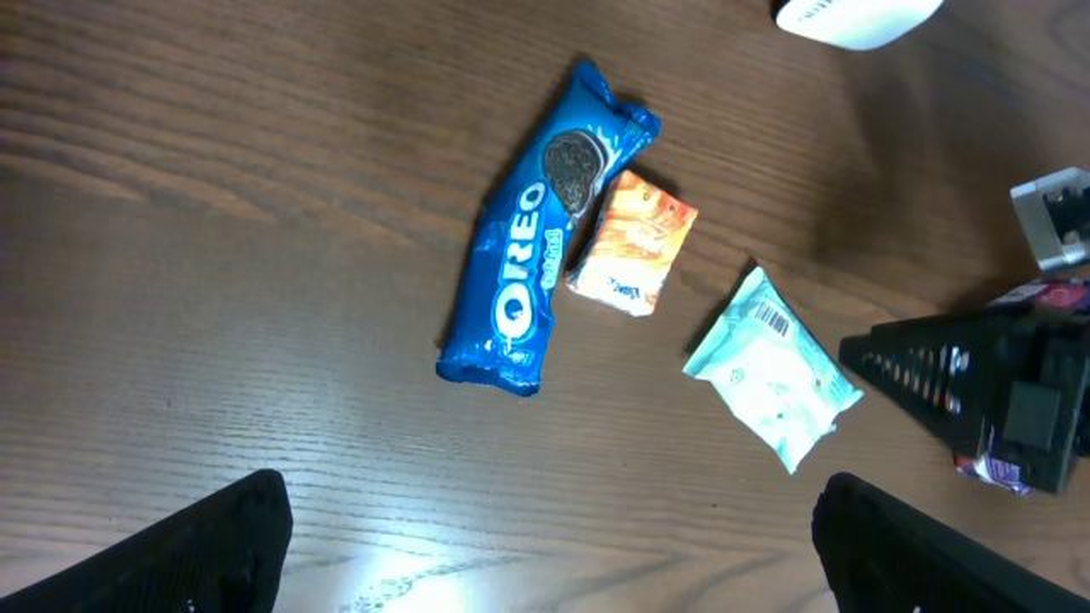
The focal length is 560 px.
Would a person facing the camera see the mint-green packet at pixel (785, 389) to the left of the blue Oreo pack? yes
Which side of the mint-green packet at pixel (785, 389) is the inner side, facing the blue Oreo pack, in the image, right or left? left
Picture a shutter sliding down over the image from the top. Which gets covered first: the orange packet at pixel (644, 220) or the mint-green packet at pixel (785, 389)? the orange packet
